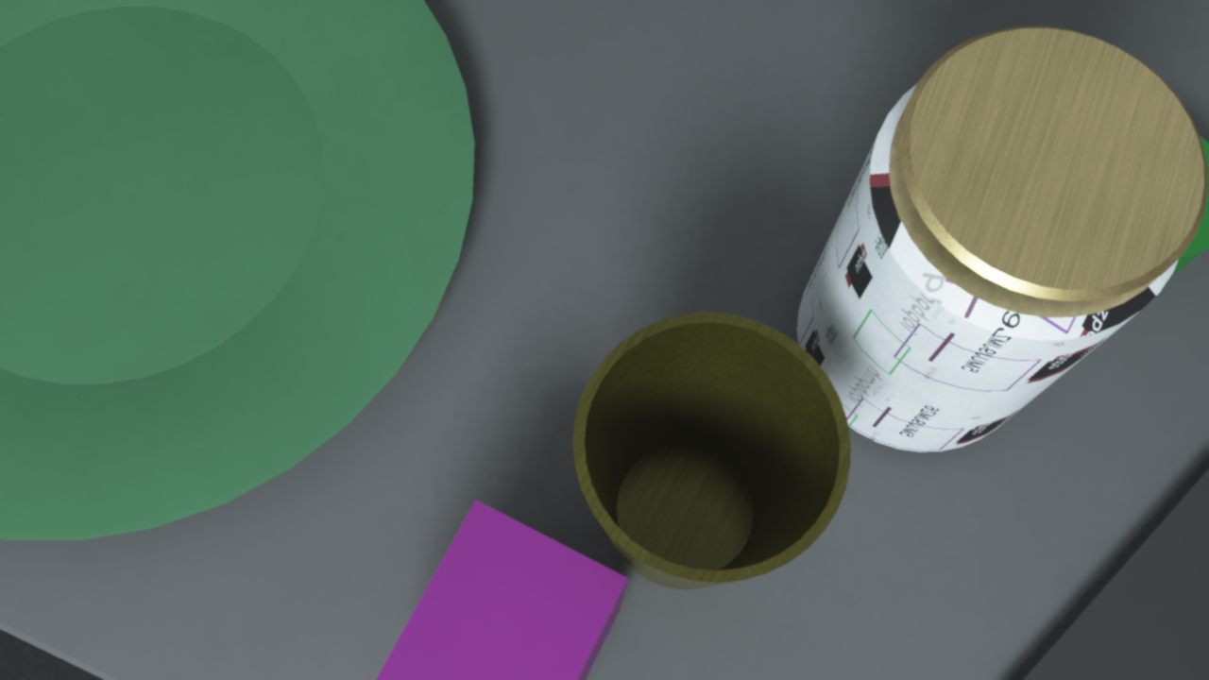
Q1. Say which is nearer to the lens: the surface at (209, 397) or the jar at pixel (1000, 233).
A1. The jar at pixel (1000, 233) is nearer the lens.

Q2. Say which is nearer to the lens: the surface at (1017, 192) or the surface at (1118, 630).
A2. The surface at (1017, 192) is nearer the lens.

Q3. Say which is nearer to the lens: the cup at pixel (710, 450) or the surface at (485, 508).
A3. The surface at (485, 508) is nearer the lens.

Q4. Say which is nearer to the lens: the surface at (923, 667) or the surface at (1119, 324).
A4. The surface at (1119, 324) is nearer the lens.

Q5. Depth of the surface at (1183, 630) from the viewer? [centimetres]
A5. Roughly 38.1 centimetres from the viewpoint.

Q6. How far would I have to move to get from the cup at pixel (710, 450) to the surface at (1183, 630) in a straight line? [centimetres]
A6. Estimated: 15.8 centimetres.

Q7. What is the distance between the surface at (923, 667) and the jar at pixel (1000, 233), measured point to point? [centimetres]
A7. Estimated: 16.3 centimetres.

